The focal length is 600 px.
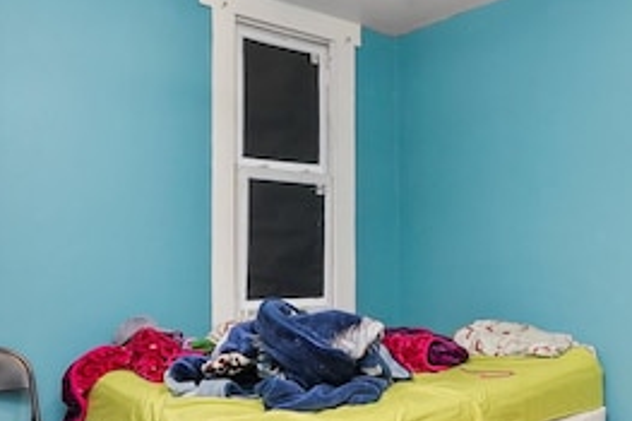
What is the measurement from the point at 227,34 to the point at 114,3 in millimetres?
581

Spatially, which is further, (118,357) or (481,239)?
(481,239)

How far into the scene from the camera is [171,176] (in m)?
3.07

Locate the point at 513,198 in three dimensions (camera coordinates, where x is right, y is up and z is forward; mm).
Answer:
(1103, 57, 3228)

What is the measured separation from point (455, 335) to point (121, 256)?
1766 mm

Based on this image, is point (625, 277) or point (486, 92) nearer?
point (625, 277)

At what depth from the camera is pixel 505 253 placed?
3.25 m

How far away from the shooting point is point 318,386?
202 cm

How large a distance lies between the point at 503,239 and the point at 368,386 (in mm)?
1583

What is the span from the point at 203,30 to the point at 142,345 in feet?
5.37

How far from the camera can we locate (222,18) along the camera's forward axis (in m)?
3.25

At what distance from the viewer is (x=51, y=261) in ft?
8.92

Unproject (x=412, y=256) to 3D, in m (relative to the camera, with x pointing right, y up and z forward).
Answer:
(0.65, -0.31, 3.86)

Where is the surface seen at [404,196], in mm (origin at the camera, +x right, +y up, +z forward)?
(611, 84, 3951)

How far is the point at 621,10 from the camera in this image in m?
2.79

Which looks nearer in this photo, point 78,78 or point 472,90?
point 78,78

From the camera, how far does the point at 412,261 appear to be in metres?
3.86

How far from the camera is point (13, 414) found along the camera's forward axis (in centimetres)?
258

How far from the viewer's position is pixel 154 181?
9.92 feet

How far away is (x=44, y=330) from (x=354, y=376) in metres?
1.44

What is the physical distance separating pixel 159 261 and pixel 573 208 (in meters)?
2.10
